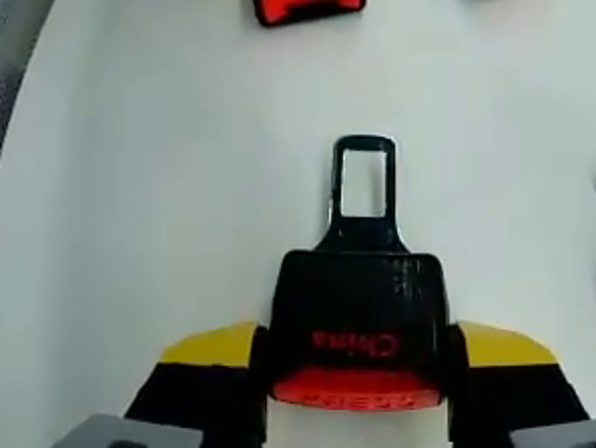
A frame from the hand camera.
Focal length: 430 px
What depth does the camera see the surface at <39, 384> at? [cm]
13.7
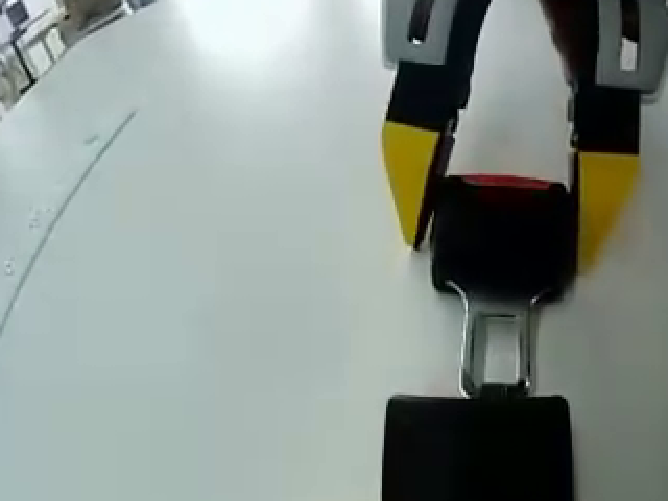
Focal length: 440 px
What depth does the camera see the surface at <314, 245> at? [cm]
19.4
